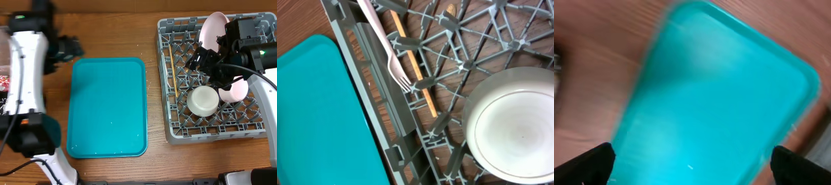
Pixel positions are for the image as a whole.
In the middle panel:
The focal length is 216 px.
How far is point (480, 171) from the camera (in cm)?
29.9
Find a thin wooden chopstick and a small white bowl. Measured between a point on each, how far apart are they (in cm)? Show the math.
Thin wooden chopstick: pixel (417, 72), depth ~ 28.7 cm
Small white bowl: pixel (525, 125), depth ~ 18.8 cm
Difference in the image plane ~ 10.5 cm
Depth difference = 28.7 - 18.8 = 9.9 cm
Straight-line distance = sqrt(difference in the image plane**2 + depth difference**2) = sqrt(10.5**2 + 9.9**2) = 14.4 cm
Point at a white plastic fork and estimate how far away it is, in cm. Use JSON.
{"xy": [385, 44], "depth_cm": 29.2}
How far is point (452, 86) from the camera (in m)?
0.295
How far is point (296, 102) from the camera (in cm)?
44.6
